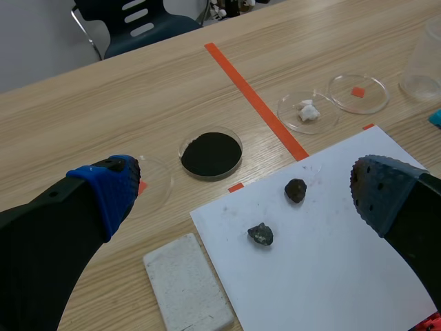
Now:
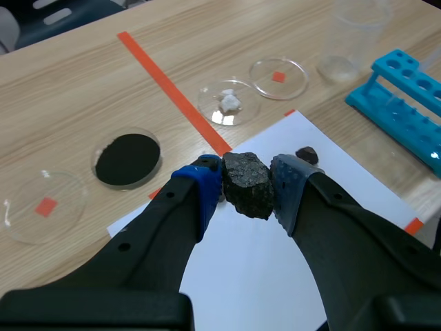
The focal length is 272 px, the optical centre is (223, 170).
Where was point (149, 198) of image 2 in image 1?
[229, 192]
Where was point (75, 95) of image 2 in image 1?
[166, 95]
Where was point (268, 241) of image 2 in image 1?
[343, 246]
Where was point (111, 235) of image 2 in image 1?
[193, 219]
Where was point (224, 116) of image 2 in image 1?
[302, 124]
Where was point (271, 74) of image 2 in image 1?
[351, 88]
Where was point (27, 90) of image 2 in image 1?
[127, 88]
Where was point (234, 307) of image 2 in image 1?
[306, 304]
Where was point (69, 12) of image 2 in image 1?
[152, 27]
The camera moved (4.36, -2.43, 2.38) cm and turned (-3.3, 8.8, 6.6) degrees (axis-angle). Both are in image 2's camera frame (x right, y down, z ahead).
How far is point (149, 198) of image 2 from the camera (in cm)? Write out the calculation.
Match in image 1: (229, 192)
Lens distortion: small
Without the rotation = (229, 192) rotated by (3.3, -8.8, -6.6) degrees = (189, 178)
Parallax in x = 189 − 149 = 40 px
Pixels from centre = 189 − 223 = -34 px
Depth = (focal length × move right − pixels from centre × move ahead) / parallax = (272 × 4.36 − (-34) × 2.38) / 40 = (1185.92 − (-80.92)) / 40 = 1266.84 / 40 = 31.7 cm
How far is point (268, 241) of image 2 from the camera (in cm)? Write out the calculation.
Match in image 1: (343, 246)
Lens distortion: small
Without the rotation = (343, 246) rotated by (3.3, -8.8, -6.6) degrees = (301, 215)
Parallax in x = 301 − 268 = 33 px
Pixels from centre = 301 − 223 = 78 px
Depth = (focal length × move right − pixels from centre × move ahead) / parallax = (272 × 4.36 − 78 × 2.38) / 33 = (1185.92 − 185.64) / 33 = 1000.28 / 33 = 30.3 cm
